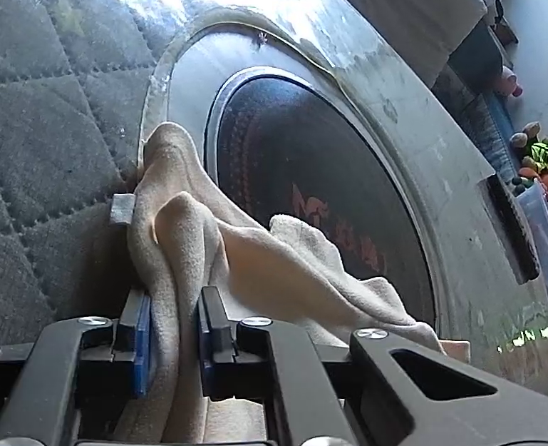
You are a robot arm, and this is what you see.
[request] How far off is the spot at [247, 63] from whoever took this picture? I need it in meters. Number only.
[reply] 0.322
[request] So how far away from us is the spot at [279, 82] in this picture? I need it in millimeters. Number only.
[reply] 345
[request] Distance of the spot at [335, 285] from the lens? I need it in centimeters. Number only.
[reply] 24.7
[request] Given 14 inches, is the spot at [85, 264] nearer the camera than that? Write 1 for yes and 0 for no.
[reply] 1
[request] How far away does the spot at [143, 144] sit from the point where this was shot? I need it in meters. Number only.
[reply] 0.216
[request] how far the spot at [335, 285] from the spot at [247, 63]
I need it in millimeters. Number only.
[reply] 155
